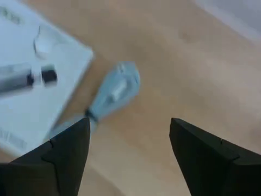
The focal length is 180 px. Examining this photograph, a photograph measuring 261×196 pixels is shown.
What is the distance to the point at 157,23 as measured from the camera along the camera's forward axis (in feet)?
0.481

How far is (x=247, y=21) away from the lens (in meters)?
0.141

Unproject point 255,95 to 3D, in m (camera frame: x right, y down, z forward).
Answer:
(0.098, -0.002, 0.146)

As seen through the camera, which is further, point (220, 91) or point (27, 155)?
point (220, 91)

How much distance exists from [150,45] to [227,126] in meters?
0.092

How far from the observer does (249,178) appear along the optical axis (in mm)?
56

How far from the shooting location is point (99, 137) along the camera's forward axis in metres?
0.161

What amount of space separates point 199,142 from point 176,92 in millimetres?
76

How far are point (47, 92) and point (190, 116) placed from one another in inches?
4.71

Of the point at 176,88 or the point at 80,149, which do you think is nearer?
the point at 80,149

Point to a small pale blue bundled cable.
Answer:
(114, 91)

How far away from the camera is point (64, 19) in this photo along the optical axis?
153mm

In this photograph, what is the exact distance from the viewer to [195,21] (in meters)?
0.144

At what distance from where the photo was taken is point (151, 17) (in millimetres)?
147

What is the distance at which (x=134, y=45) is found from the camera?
15.0 cm

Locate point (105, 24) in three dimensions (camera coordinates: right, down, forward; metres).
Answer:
(-0.021, -0.063, 0.150)

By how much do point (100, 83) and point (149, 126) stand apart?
0.057m

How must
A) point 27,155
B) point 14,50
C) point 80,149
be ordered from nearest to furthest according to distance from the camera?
point 27,155 < point 80,149 < point 14,50
